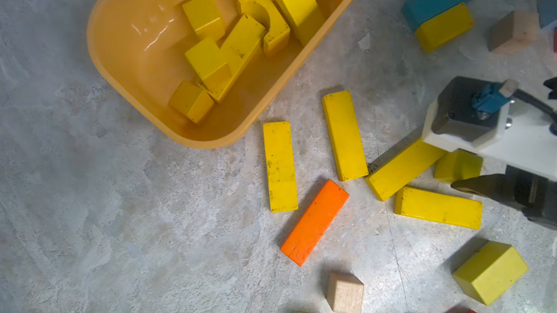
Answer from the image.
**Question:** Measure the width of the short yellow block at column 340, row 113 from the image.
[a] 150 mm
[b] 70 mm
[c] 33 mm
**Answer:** c

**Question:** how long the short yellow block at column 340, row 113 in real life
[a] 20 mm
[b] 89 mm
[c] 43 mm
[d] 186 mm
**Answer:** b

